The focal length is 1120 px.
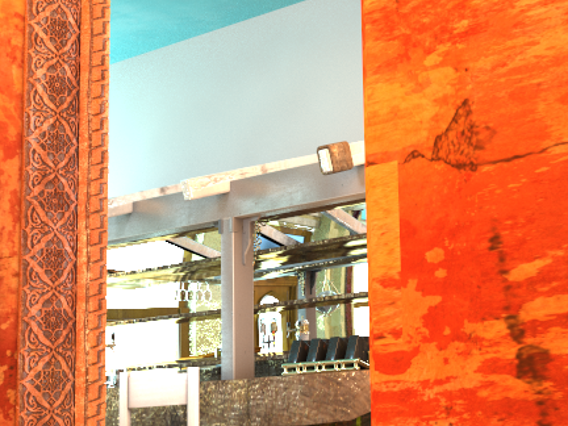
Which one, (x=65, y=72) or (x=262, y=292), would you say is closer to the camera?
(x=65, y=72)

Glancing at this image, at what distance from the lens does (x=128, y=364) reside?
445 inches

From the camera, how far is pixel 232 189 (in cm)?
809

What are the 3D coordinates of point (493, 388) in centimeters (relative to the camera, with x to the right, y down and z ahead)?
(38, 32, 200)

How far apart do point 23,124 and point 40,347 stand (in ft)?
2.53

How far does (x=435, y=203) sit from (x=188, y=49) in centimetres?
919

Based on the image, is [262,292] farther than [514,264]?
Yes

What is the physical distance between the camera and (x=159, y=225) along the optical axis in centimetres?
865

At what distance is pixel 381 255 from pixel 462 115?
328 millimetres

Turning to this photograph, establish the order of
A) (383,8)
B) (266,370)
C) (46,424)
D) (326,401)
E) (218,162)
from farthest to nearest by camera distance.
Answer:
(218,162) > (266,370) > (326,401) > (46,424) > (383,8)

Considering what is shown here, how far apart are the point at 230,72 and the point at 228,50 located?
22 centimetres

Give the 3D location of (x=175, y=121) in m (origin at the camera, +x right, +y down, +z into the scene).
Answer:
(-0.97, -0.87, 11.18)

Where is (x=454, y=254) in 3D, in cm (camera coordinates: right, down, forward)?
(32, 8, 210)

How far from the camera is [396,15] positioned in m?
2.26

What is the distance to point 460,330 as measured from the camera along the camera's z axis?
2.07m

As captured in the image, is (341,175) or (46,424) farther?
(341,175)

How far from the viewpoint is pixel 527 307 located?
1.96 metres

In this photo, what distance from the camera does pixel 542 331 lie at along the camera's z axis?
6.34ft

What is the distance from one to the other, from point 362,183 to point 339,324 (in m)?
2.37

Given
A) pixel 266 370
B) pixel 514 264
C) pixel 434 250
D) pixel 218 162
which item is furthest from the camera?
pixel 218 162

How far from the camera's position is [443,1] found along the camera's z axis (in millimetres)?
2170

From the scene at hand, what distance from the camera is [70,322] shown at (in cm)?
422

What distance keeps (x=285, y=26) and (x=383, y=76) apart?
26.2 feet
